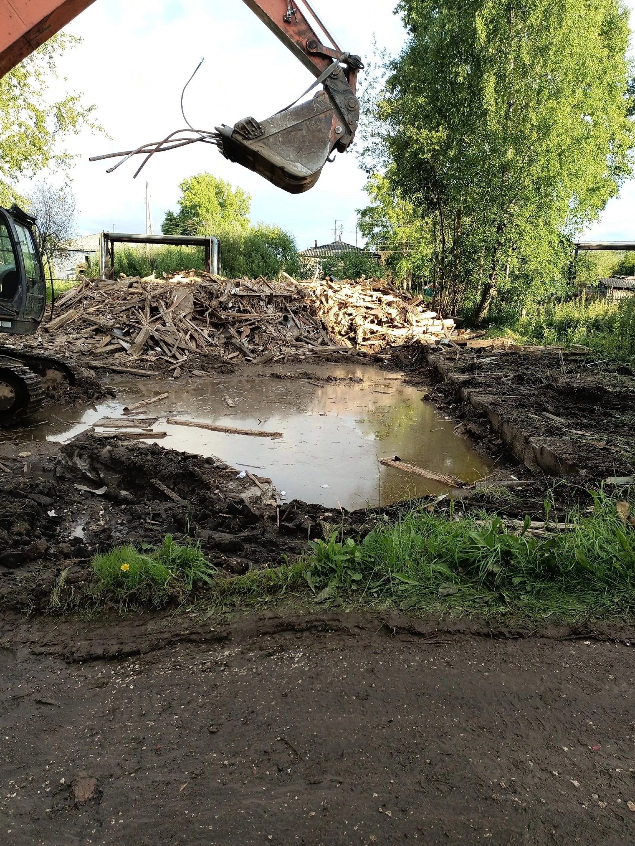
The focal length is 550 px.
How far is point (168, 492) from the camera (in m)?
5.504
